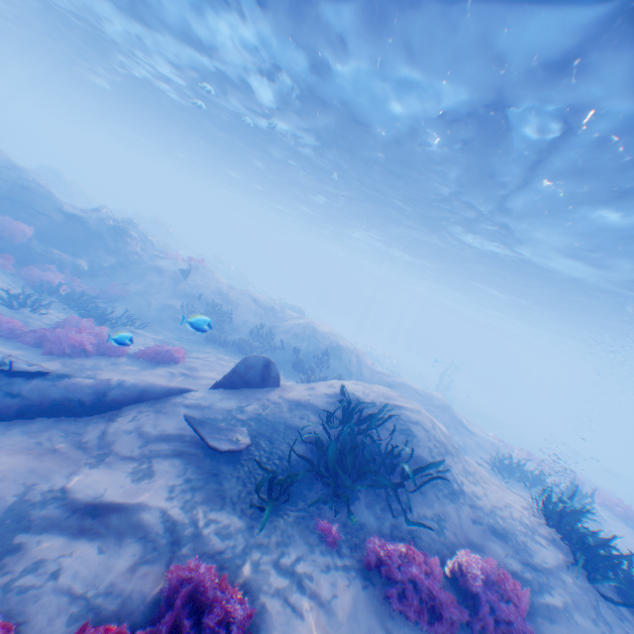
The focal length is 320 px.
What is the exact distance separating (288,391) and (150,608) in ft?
17.3

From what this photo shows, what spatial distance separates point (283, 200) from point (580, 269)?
29.7 m

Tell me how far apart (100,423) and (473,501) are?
26.1 feet

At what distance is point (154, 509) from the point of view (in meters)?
4.74

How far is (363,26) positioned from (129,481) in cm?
1286

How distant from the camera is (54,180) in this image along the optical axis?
31.4m

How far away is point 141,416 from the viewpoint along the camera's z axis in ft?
22.1

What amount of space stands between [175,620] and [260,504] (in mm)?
1978

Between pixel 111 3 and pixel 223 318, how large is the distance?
15045mm

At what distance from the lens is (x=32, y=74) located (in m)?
34.1

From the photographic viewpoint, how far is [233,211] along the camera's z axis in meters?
76.1

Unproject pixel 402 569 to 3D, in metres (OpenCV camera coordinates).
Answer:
(1.24, 3.65, 4.59)

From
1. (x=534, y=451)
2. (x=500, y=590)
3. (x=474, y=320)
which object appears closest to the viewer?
(x=500, y=590)

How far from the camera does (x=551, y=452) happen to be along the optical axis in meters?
32.8

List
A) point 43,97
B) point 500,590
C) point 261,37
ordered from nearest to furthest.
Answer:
1. point 500,590
2. point 261,37
3. point 43,97

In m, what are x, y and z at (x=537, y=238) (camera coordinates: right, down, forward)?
(12.23, -4.37, 17.59)

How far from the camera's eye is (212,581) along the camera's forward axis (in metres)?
3.71

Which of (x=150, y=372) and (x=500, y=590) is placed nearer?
(x=500, y=590)

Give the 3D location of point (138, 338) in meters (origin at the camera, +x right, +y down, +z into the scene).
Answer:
(-7.44, 0.89, 13.19)

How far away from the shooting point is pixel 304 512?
530 cm

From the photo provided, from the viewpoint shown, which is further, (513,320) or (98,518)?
(513,320)

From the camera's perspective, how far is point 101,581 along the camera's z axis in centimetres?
382

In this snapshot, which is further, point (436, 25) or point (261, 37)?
point (261, 37)
